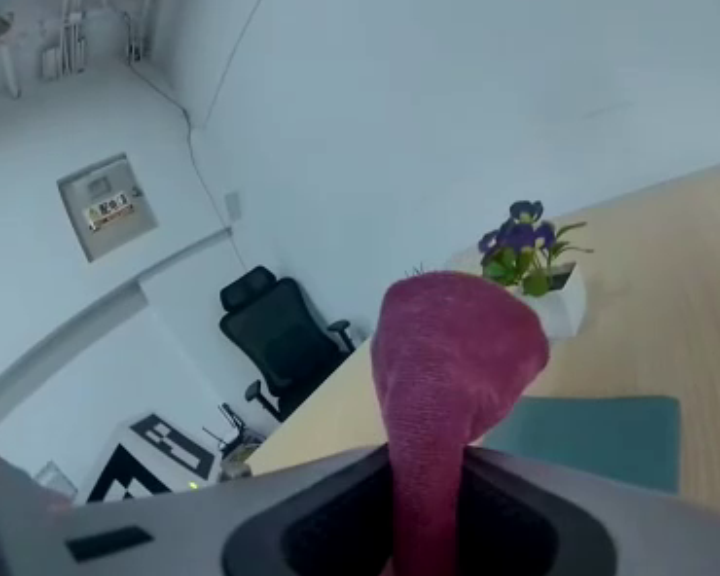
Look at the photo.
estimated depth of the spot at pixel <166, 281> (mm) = 1789
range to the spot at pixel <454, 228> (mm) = 1008
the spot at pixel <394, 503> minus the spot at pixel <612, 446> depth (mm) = -53
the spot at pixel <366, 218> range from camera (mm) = 1280
